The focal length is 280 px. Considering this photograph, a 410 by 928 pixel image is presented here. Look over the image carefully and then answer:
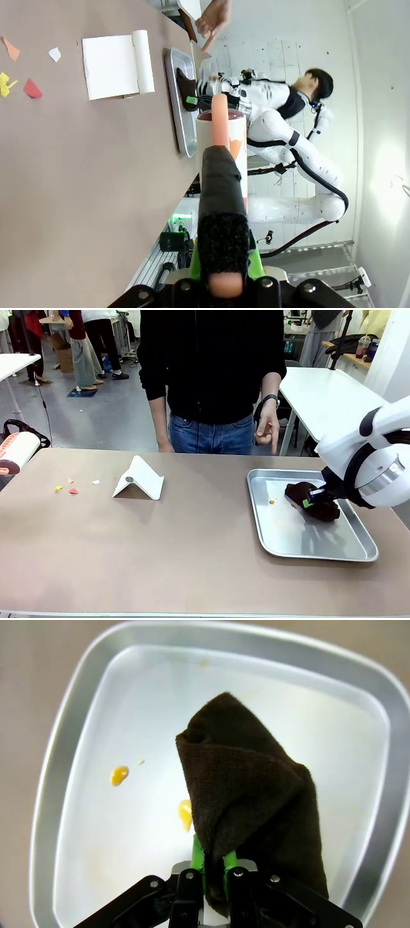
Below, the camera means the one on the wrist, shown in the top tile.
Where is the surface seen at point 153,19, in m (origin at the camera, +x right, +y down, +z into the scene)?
(-0.148, -0.390, 0.741)

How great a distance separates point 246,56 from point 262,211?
3.153 m

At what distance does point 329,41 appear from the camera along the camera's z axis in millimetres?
3461

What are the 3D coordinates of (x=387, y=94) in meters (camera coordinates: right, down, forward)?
(2.044, -0.676, 2.617)

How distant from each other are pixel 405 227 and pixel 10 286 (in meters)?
3.142

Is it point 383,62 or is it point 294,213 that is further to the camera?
point 383,62

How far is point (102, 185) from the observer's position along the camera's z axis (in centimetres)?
43.5

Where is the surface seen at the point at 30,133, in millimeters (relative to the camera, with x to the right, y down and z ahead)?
(-203, -25, 282)

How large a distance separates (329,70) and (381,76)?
91.6 cm

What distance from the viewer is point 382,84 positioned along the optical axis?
2715 millimetres

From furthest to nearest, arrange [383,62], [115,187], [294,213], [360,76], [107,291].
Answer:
[360,76] → [383,62] → [294,213] → [115,187] → [107,291]

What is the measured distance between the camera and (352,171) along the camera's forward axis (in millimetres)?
3751

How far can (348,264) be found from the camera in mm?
3563

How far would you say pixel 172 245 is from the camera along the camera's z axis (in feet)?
3.351

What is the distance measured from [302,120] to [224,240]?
155.97 inches

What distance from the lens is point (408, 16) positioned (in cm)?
185.5

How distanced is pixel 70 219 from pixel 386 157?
3.375 meters

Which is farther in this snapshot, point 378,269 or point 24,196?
point 378,269

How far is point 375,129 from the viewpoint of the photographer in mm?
3058

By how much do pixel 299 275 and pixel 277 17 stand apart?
3.683 m

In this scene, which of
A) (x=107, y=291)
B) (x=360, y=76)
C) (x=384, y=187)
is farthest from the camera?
(x=360, y=76)

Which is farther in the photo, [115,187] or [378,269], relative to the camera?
[378,269]

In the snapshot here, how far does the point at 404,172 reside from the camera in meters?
2.372
